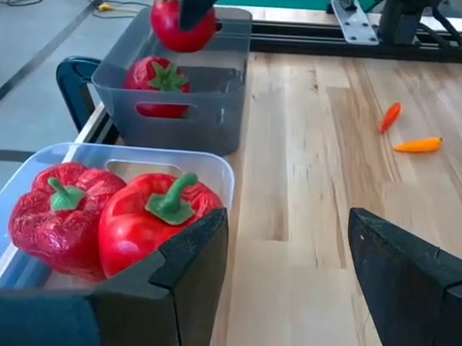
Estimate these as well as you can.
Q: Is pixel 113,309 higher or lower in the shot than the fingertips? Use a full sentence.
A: In the shot, pixel 113,309 appears lower than the fingertips.
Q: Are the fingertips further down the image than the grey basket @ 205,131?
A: Yes.
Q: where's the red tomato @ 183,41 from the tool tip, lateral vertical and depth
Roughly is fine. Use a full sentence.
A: To bring the fingertips to the red tomato @ 183,41, the gripper must move 10 centimetres to the left, 6 centimetres up and 29 centimetres forward.
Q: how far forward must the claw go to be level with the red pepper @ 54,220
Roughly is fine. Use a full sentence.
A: Projected onto the approach axis, the distance from the fingertips to the red pepper @ 54,220 comes to 7 centimetres.
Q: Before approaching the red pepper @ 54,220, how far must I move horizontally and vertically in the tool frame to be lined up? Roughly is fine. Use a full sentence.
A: To center the red pepper @ 54,220 on the tool axis, the gripper moves 13 centimetres to the left and 4 centimetres down.
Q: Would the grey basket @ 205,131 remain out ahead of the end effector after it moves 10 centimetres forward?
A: yes
